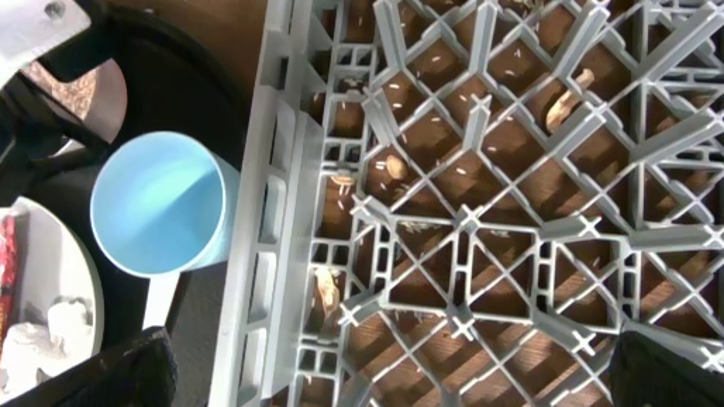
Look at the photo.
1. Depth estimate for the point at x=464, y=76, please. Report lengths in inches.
around 11.6 in
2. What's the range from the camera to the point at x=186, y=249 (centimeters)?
around 29.2 cm
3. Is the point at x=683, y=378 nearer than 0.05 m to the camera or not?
no
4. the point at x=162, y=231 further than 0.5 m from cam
no
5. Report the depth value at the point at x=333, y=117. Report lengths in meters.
around 0.315 m
